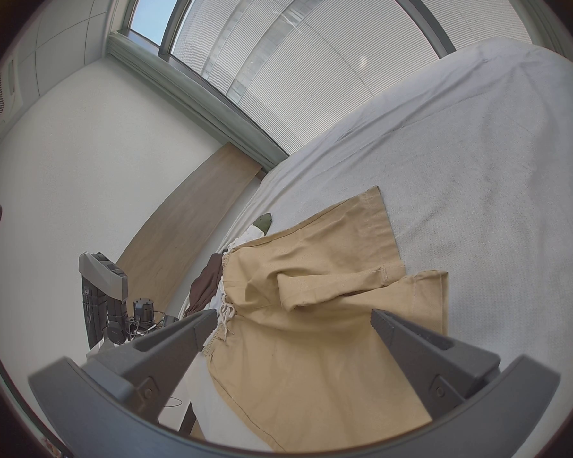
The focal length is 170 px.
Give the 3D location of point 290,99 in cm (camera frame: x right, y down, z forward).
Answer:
(2.2, -94.6, 103.4)

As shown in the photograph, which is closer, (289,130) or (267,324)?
(267,324)

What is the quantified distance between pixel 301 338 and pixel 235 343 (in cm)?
18.9

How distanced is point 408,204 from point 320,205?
213 mm

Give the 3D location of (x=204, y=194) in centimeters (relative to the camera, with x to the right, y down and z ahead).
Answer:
(-59.5, -24.6, 112.4)

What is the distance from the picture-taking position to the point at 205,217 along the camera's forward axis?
1087mm

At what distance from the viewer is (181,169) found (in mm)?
1117

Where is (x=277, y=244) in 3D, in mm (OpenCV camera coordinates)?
(-22, 38, 419)

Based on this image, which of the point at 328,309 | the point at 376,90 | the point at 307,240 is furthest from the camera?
the point at 376,90

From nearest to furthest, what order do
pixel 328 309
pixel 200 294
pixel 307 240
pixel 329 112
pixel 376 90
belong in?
pixel 328 309, pixel 307 240, pixel 200 294, pixel 376 90, pixel 329 112

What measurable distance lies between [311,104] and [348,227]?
3.797 ft

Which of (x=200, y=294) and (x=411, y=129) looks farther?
(x=200, y=294)

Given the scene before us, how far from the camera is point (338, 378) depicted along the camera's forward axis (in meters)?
0.131

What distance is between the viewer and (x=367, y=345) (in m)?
0.119

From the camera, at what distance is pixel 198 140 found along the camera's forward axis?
1255 mm

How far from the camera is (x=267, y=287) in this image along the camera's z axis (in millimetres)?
241

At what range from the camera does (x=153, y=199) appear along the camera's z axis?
95.4 cm

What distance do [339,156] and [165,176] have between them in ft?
3.924

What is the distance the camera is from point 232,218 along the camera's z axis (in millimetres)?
1246

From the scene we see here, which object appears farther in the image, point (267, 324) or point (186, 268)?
point (186, 268)

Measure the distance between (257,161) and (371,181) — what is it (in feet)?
4.368

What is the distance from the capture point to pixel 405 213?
193 millimetres

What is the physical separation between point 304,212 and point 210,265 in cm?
46.4
